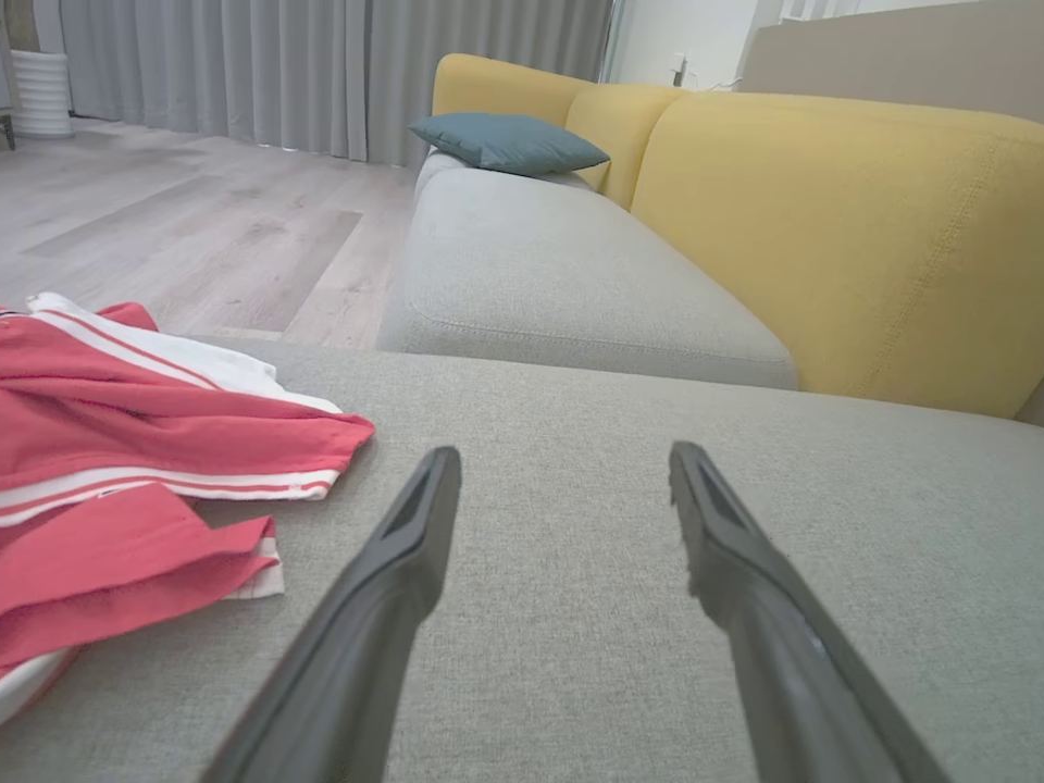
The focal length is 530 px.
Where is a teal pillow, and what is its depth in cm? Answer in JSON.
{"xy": [500, 143], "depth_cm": 157.1}
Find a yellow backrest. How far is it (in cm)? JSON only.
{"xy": [906, 230], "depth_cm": 64.4}
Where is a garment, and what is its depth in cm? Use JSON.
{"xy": [56, 417], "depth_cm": 21.1}
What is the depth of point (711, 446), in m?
0.385
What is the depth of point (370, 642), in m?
0.068
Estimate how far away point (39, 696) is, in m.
0.171
